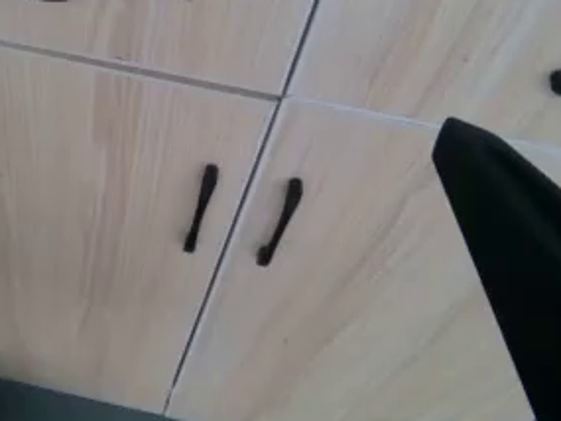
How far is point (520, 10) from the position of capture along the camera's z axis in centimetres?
43.1

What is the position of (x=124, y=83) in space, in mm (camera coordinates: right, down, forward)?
(-119, -98, 478)

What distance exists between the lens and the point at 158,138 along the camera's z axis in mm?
536

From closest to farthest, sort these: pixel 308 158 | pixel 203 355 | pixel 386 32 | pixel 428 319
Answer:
pixel 386 32, pixel 308 158, pixel 428 319, pixel 203 355

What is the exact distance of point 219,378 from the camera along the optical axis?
3.471ft

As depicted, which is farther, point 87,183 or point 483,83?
point 87,183

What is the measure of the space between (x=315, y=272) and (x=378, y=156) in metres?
0.215

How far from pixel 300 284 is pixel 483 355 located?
11.35 inches

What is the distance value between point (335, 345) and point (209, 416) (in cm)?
44.4

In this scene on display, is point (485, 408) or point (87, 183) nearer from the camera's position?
point (87, 183)

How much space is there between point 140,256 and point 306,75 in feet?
1.153

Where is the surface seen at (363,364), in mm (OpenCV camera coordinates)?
(108, 213, 952)

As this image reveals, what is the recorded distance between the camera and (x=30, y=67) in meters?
0.466

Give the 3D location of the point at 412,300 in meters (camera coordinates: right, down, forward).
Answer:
(0.141, 0.099, 0.775)

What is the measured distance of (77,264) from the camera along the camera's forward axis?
770mm

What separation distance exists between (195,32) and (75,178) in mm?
234

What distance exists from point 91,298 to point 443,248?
1.480 ft

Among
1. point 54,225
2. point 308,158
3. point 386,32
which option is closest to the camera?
point 386,32

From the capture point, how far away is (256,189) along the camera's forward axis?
0.597 m

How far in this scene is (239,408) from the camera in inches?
46.03

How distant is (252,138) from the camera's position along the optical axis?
53.2cm

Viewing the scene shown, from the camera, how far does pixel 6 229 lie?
709 millimetres
